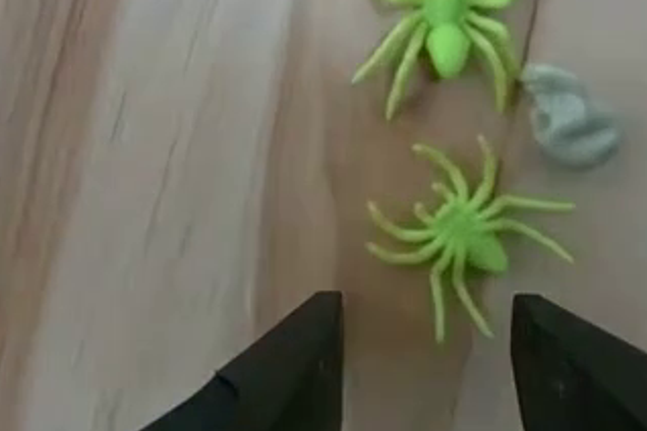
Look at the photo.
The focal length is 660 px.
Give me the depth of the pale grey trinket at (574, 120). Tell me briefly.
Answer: Looks like 0.111 m.
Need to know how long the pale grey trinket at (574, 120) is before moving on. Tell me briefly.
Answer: It comes to about 0.021 m.
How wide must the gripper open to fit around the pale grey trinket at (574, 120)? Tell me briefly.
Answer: Close to 0.011 m.
